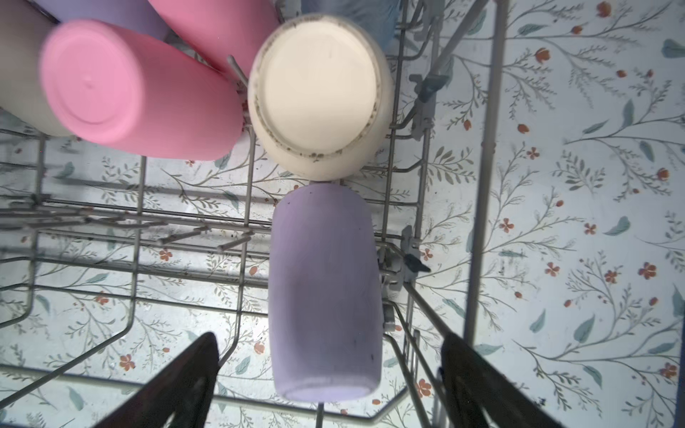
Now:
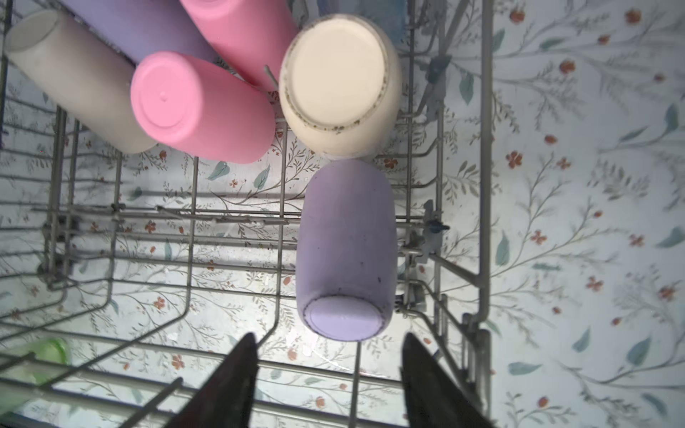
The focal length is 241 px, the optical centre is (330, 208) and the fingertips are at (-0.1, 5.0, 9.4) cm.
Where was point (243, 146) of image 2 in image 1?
[201, 146]
